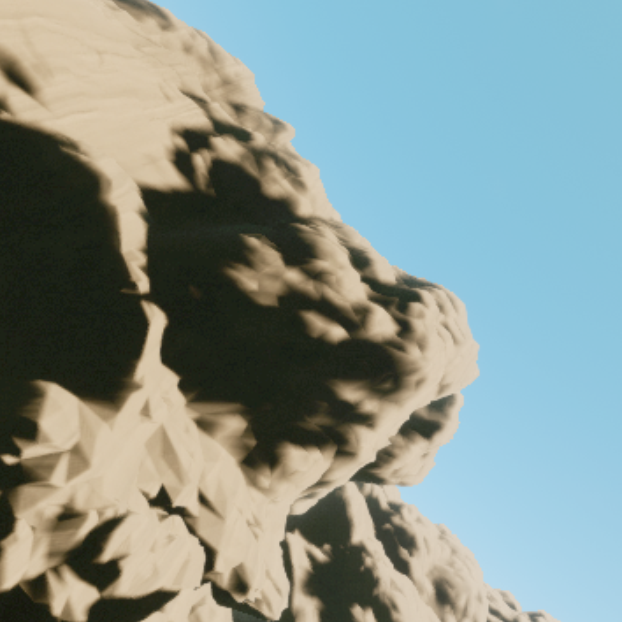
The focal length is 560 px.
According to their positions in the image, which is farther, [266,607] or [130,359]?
[266,607]

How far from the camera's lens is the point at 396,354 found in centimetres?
2627

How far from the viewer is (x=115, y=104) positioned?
27.0 metres

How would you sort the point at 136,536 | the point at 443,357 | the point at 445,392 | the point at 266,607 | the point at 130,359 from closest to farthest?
the point at 136,536
the point at 130,359
the point at 266,607
the point at 443,357
the point at 445,392

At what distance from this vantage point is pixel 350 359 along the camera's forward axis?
25.3 metres

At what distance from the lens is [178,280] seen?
2298 centimetres

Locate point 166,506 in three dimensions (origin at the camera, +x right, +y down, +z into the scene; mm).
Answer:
(-4495, 6163, 20237)

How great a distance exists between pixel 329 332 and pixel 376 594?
26.5 metres

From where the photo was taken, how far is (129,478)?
1860cm

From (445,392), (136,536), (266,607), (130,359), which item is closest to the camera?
(136,536)

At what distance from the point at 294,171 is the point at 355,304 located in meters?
12.1

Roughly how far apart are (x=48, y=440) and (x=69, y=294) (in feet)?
19.7

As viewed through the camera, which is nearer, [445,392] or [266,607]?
[266,607]

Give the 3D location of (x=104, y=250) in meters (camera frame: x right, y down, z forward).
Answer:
(-7.37, -2.38, 21.82)

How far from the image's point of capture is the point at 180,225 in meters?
26.8

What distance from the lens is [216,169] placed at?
31595 millimetres

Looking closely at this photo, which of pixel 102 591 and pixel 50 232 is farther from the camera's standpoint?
pixel 50 232

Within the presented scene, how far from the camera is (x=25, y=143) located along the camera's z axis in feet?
73.2

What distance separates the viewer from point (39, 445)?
1696cm

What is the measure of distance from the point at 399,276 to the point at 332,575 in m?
23.9

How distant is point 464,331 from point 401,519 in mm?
28698

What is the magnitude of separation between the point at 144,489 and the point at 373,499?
4026cm

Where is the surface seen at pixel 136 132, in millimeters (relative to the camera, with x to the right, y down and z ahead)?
(-8297, -8753, 27828)
